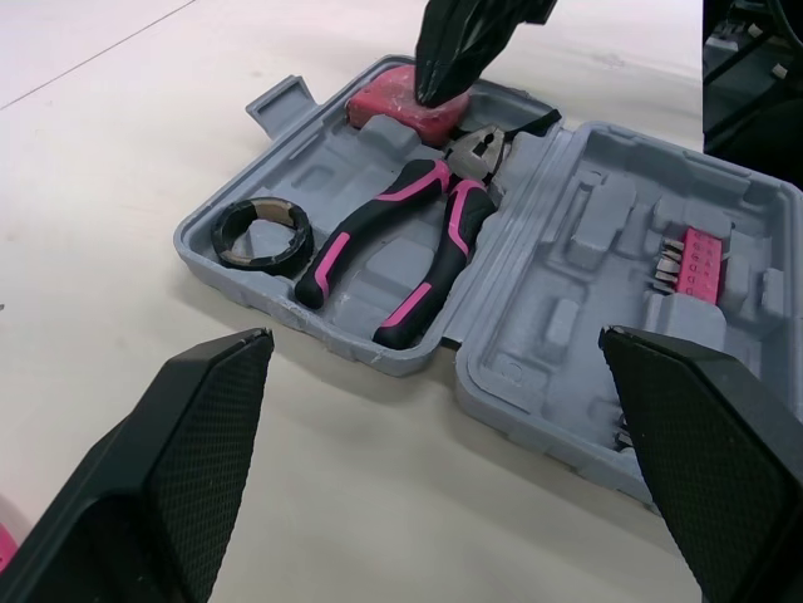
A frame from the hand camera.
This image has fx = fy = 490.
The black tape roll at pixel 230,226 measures 0.042 m across.
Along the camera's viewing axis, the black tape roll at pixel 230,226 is 0.212 m out.
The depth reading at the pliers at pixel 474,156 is 0.253 m.
